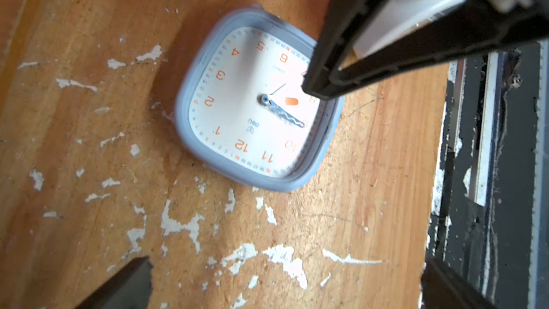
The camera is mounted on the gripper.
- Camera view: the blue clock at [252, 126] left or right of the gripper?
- That's left.
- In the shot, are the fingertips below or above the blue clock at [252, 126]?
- In the shot, the fingertips are below the blue clock at [252, 126].
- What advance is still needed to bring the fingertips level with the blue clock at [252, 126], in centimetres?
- About 8.5 cm along the axis.
